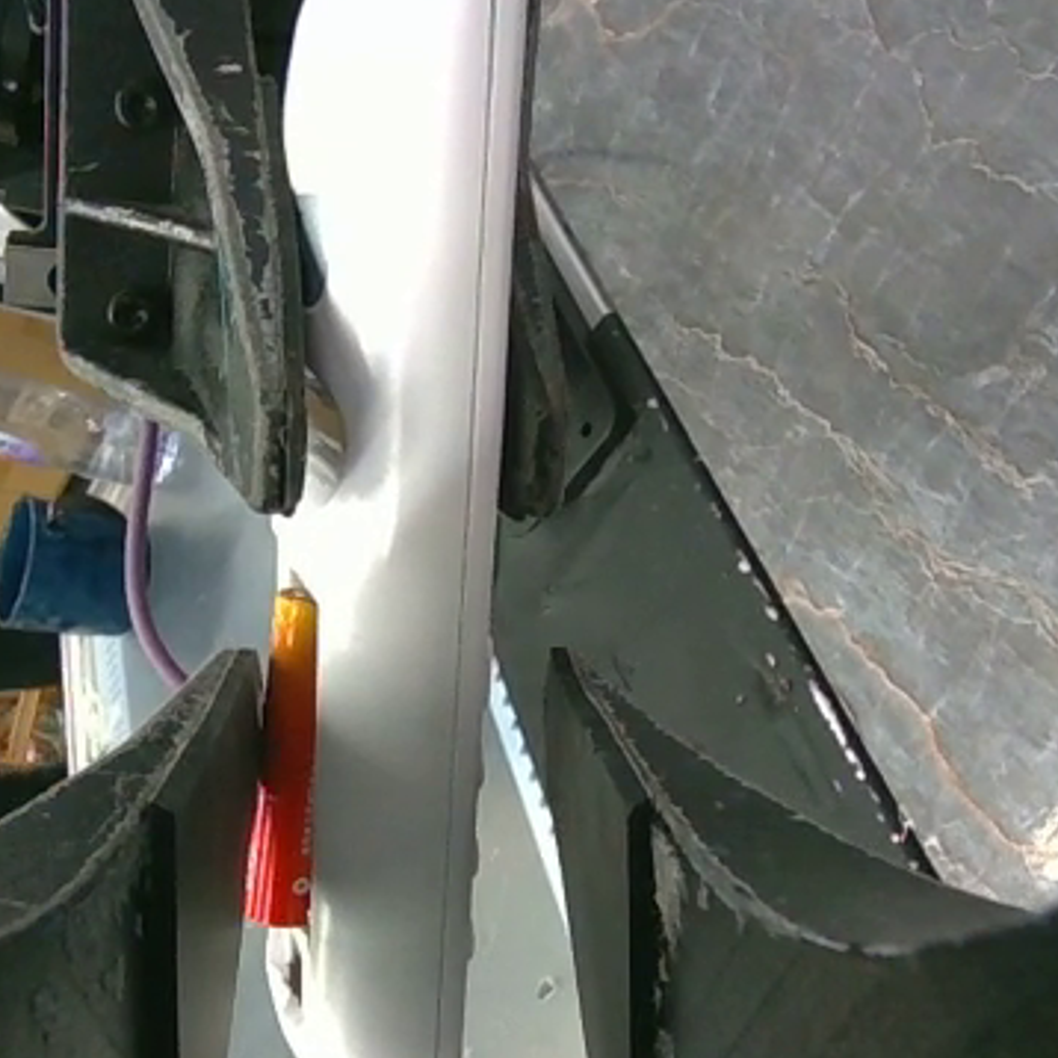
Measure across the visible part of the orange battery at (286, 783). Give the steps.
Real span ≈ 4.2 cm
Edge pixels: (276, 927), (300, 585)
Span in pixels = √((300 − 276)² + (927 − 585)²) = 343 px
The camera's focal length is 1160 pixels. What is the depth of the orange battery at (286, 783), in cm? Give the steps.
Depth = focal length × real span ÷ span in pixels = 1160 × 4.2 ÷ 343 = 14.2 cm
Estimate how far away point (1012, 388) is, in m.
0.292
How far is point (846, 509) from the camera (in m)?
0.328
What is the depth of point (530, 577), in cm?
44.0
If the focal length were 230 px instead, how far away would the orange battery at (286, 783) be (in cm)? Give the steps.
Depth = focal length × real span ÷ span in pixels = 230 × 4.2 ÷ 343 = 2.8 cm
